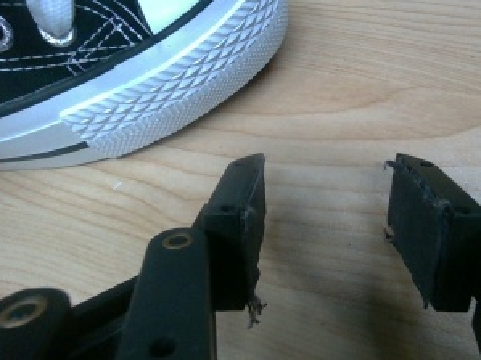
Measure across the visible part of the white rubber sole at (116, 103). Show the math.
Real size ≈ 12.3 cm
Edges: (0, 169), (287, 7)
Size in the image = sqrt((287 - 0)^2 + (169 - 7)^2) = 330 px
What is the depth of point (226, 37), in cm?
11.2
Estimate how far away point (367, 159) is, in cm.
12.3
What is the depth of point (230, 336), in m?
0.098
